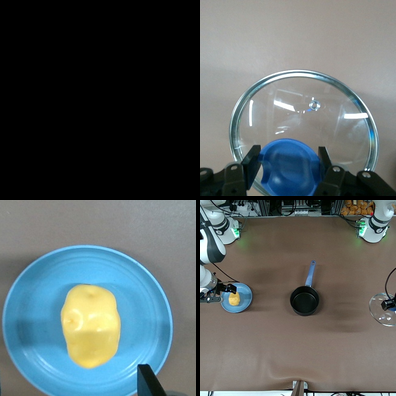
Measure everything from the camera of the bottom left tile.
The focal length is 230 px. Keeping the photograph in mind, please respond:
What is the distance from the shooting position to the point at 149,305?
0.903 feet

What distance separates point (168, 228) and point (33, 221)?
15.6 cm

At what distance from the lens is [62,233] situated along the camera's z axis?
27.0 centimetres

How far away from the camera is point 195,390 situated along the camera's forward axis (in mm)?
315

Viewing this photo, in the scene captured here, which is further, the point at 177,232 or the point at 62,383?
the point at 62,383

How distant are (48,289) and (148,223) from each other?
13.9 centimetres

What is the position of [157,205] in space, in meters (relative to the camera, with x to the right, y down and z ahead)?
(0.065, -0.104, 0.259)

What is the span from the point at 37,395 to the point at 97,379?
0.090 metres

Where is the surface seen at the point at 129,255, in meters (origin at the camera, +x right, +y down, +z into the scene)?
(0.036, -0.050, 0.274)

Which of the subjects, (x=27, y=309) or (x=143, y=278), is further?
(x=27, y=309)

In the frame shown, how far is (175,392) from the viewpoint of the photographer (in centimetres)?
31.7

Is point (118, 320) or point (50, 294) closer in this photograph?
point (118, 320)

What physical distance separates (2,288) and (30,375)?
0.117m

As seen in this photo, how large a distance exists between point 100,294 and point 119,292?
0.040 m

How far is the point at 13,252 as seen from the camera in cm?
27.7

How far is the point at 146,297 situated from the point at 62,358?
133 millimetres

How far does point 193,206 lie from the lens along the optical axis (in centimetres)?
25.8

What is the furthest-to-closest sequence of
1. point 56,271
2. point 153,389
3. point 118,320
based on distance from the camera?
point 56,271 → point 118,320 → point 153,389

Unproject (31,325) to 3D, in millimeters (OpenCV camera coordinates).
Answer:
(-83, 34, 291)

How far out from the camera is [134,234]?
0.268 meters

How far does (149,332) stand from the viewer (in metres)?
0.285

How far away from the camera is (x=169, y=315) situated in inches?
10.36

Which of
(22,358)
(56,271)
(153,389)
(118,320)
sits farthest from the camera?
(22,358)
